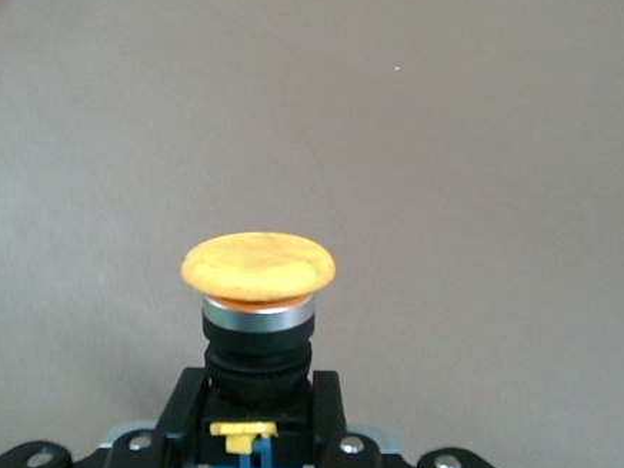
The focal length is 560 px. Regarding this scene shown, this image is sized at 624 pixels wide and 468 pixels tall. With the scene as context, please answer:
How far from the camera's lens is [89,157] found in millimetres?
322

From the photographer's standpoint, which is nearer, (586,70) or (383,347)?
(383,347)

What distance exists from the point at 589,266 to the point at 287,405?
22.3 centimetres

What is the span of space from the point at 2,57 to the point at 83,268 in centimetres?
17.8

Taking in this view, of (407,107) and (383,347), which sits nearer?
(383,347)

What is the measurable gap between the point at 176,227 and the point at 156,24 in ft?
0.540

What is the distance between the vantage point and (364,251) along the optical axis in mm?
297

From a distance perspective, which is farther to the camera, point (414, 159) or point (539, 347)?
point (414, 159)

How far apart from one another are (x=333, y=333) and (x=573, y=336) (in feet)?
0.389

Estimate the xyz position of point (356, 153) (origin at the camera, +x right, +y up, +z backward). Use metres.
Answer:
(0.026, 0.048, -0.328)

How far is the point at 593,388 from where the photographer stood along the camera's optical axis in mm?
265

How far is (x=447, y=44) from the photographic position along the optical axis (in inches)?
14.65

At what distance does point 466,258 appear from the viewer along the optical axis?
0.297 metres

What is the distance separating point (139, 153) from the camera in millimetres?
324

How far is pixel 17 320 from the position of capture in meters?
0.274

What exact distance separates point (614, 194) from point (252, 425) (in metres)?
0.274

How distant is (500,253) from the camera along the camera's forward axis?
29.9 cm

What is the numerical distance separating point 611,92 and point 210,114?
0.839 ft

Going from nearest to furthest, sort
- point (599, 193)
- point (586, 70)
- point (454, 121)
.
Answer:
point (599, 193) → point (454, 121) → point (586, 70)

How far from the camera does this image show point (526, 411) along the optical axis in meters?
0.260

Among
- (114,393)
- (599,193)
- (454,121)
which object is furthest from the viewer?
(454,121)

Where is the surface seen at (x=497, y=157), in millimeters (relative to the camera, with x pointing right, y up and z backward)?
(109, 45, -329)

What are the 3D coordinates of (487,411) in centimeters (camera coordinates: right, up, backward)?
(8.1, -8.2, -25.9)
